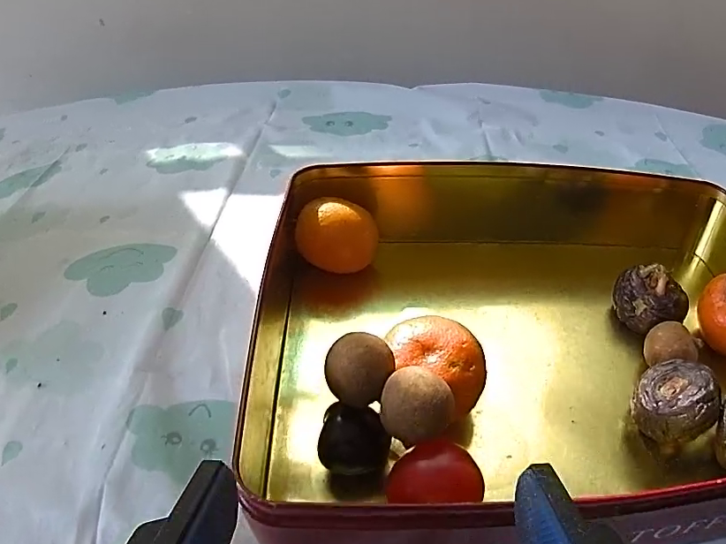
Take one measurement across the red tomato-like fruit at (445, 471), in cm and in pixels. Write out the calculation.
True size ≈ 2.8 cm
Endpoints: (390, 471), (480, 471)
Apparent size = 480 - 390 = 90 px
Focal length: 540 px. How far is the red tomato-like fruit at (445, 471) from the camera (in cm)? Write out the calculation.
Depth = focal length * true size / apparent size = 540 * 2.8 / 90 = 16.8 cm
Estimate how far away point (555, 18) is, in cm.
50.0
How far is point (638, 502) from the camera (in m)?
0.130
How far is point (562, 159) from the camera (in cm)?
36.4
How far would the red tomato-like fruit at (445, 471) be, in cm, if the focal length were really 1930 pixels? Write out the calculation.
Depth = focal length * true size / apparent size = 1930 * 2.8 / 90 = 60.0 cm
